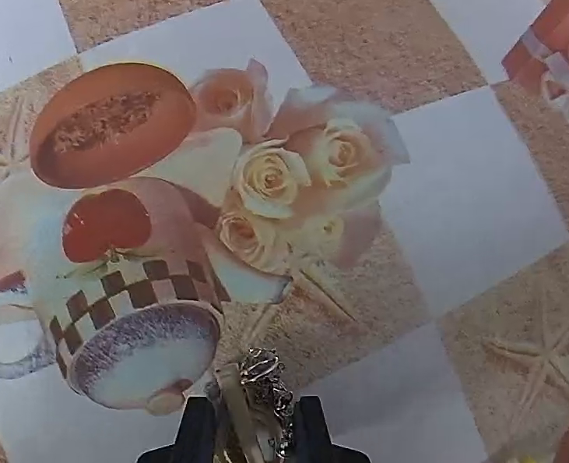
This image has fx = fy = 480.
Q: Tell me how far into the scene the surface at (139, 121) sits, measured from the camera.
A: Around 14.0cm
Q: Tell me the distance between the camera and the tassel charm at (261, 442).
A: Around 12.1cm
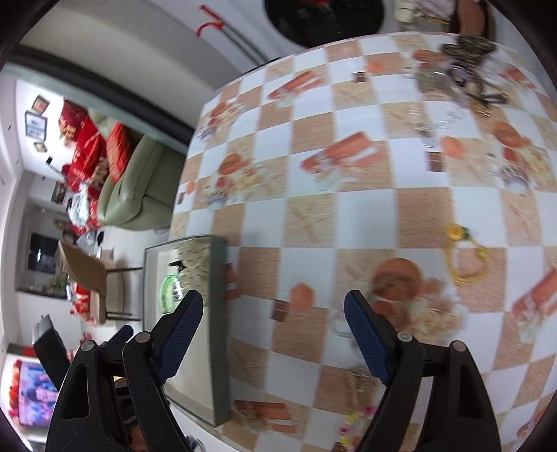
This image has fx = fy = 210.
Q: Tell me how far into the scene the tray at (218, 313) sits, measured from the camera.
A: Around 26.7cm
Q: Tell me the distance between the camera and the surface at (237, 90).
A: Around 38.2cm
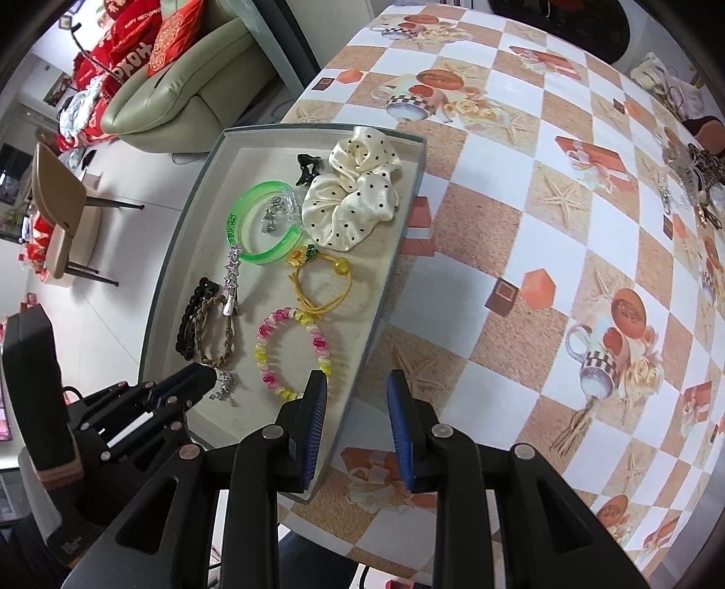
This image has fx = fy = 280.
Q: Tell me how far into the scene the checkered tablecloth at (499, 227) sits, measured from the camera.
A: Around 19.1cm
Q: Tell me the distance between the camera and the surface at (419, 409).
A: Around 9.5cm
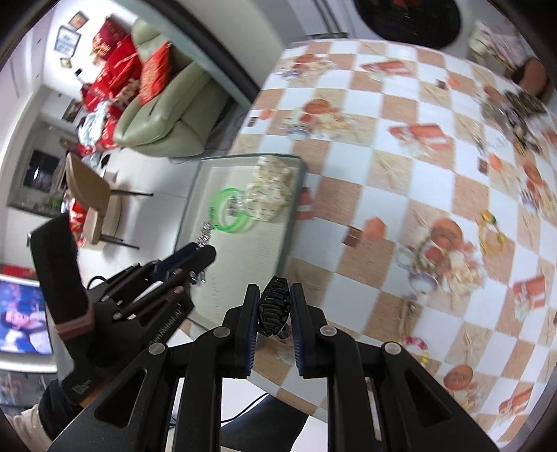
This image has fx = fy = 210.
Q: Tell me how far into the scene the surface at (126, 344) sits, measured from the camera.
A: Around 9.1cm
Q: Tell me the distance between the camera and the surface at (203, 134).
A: Around 100.7cm
